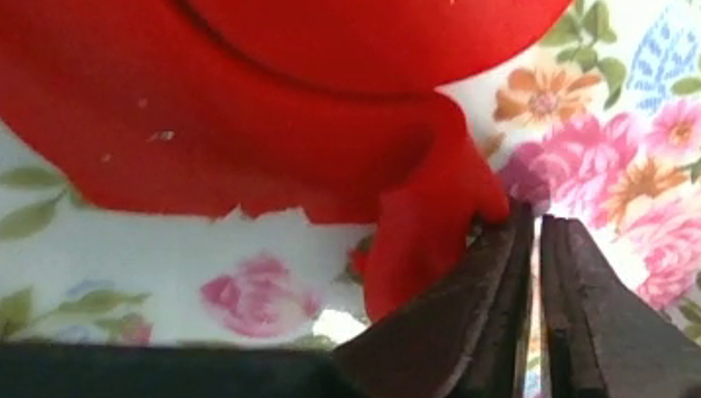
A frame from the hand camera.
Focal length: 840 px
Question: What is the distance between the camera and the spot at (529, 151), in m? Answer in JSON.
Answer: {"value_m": 0.140}

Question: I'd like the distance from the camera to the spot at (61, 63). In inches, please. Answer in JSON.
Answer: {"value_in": 4.4}

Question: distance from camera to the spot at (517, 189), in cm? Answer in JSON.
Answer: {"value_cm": 14.5}

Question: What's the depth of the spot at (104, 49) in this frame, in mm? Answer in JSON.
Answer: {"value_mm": 111}

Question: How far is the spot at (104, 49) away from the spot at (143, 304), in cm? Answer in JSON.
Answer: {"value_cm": 4.8}

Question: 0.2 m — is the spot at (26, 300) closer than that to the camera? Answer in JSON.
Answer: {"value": true}

